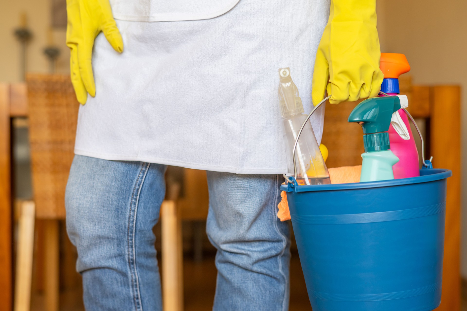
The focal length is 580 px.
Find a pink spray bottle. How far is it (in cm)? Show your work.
Location: (399, 119)
Endpoints: (390, 53), (407, 177)
Span in the image = sqrt((407 - 390)^2 + (177 - 53)^2) = 125 px
True span: about 22.9 cm
Distance from the camera = focal length * true span / span in the image = 580 * 22.9 / 125 = 106.3 cm
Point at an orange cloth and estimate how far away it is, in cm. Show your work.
Location: (334, 179)
Endpoints: (277, 211), (360, 166)
Span in the image = sqrt((360 - 277)^2 + (211 - 166)^2) = 94 px
True span: about 17.6 cm
Distance from the camera = focal length * true span / span in the image = 580 * 17.6 / 94 = 108.6 cm
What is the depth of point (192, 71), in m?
1.065
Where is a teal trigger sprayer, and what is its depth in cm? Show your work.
Location: (377, 135)
Endpoints: (375, 181), (379, 97)
Span in the image = sqrt((379 - 375)^2 + (181 - 97)^2) = 84 px
True span: about 13.8 cm
Distance from the camera = focal length * true span / span in the image = 580 * 13.8 / 84 = 95.3 cm
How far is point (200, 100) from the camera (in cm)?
106.5
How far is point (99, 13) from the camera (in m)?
1.116
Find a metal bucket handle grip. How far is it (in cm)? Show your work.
Location: (327, 98)
Endpoints: (295, 139), (420, 133)
Span in the image = sqrt((420 - 295)^2 + (139 - 133)^2) = 125 px
True span: about 22.1 cm
Distance from the camera = focal length * true span / span in the image = 580 * 22.1 / 125 = 102.5 cm
